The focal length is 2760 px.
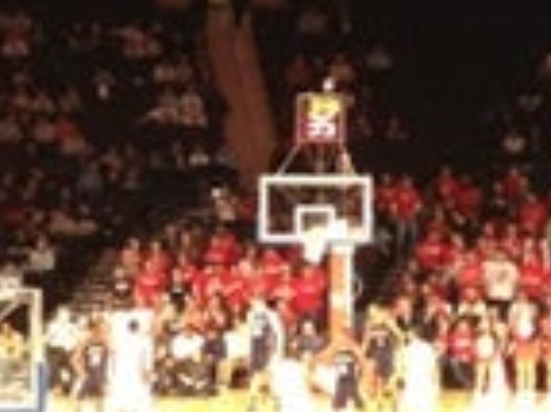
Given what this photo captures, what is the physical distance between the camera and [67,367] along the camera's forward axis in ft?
111

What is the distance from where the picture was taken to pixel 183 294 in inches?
1459

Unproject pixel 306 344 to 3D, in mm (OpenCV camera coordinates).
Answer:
(355, 1609, 32045)

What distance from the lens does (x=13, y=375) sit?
2749 cm

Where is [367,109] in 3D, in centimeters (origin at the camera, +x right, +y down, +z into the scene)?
(145, -151, 4353)

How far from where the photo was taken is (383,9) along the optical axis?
45.9m

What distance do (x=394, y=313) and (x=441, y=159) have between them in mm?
7003

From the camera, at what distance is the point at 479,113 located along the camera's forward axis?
43.3 meters

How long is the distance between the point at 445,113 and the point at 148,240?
6.21 m

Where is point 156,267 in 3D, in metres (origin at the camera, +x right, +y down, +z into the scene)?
(-1.61, 0.83, 37.21)

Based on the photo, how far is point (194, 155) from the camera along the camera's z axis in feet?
137

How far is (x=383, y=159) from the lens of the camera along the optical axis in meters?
42.0

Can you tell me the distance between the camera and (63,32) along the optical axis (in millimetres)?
45117

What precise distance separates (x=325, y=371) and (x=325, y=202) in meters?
5.87

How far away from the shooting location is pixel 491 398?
33.7 metres

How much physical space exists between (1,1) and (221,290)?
38.0 ft

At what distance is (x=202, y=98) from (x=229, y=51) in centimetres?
179

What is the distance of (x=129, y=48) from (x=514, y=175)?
25.5 ft
